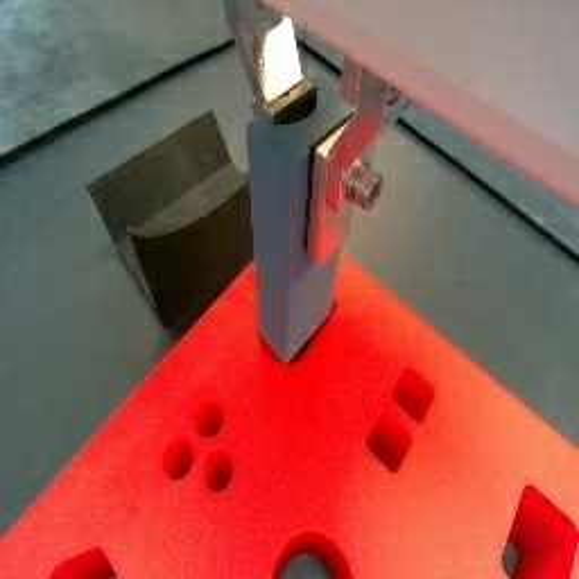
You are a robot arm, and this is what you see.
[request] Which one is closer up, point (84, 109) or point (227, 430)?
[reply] Point (227, 430)
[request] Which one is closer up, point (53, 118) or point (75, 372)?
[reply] Point (75, 372)
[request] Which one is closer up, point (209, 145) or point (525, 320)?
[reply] Point (525, 320)
